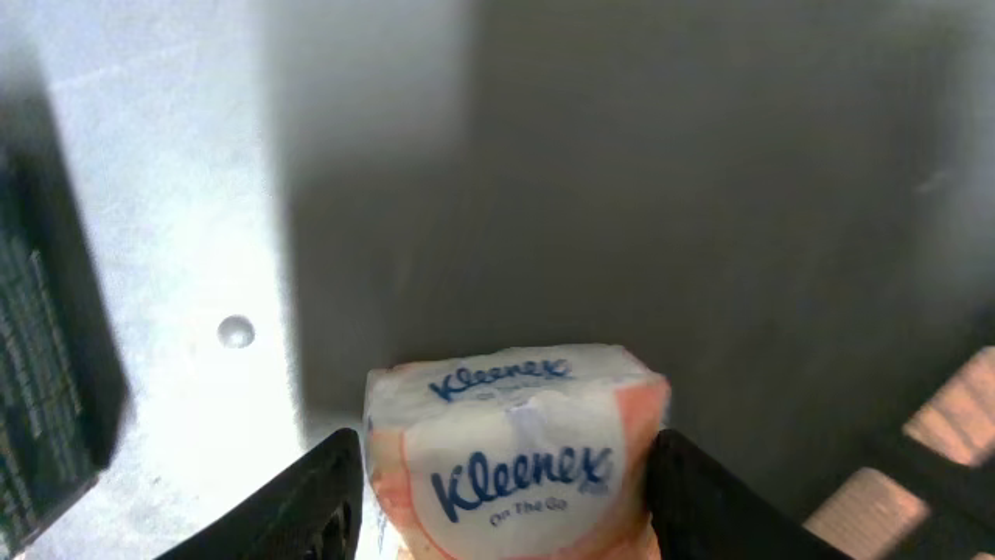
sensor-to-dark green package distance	8.3 centimetres
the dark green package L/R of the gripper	Left
